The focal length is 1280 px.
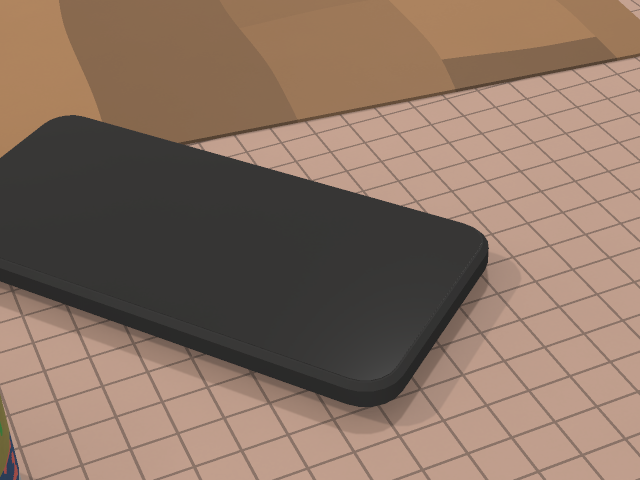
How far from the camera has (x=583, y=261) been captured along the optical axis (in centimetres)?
34.6

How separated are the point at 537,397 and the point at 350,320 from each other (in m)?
0.05

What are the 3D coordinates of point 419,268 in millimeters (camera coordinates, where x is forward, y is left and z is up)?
(331, -26, -7)

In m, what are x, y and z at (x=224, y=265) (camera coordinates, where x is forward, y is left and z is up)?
(0.335, 0.025, -0.007)

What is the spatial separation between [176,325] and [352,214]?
0.204 feet

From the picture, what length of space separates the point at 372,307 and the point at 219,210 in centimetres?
5.9

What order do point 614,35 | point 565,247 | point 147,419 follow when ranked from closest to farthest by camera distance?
point 147,419, point 565,247, point 614,35

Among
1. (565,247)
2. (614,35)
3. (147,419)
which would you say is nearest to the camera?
(147,419)

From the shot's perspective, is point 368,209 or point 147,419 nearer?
point 147,419

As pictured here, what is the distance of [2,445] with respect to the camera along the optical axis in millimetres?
257

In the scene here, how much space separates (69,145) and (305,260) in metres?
0.09

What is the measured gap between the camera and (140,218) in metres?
0.35

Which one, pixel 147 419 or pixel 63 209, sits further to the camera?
pixel 63 209

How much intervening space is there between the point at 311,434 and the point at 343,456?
0.034 ft

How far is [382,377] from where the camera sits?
0.983ft

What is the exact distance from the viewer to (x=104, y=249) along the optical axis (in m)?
0.34

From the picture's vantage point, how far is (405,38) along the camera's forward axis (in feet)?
1.46

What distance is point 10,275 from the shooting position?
339 millimetres

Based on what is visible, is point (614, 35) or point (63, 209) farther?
point (614, 35)

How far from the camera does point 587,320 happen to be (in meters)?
0.33

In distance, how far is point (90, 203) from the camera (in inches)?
14.13

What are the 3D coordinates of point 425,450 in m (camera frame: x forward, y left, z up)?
(0.293, -0.024, -0.048)

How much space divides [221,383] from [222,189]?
7.0 cm
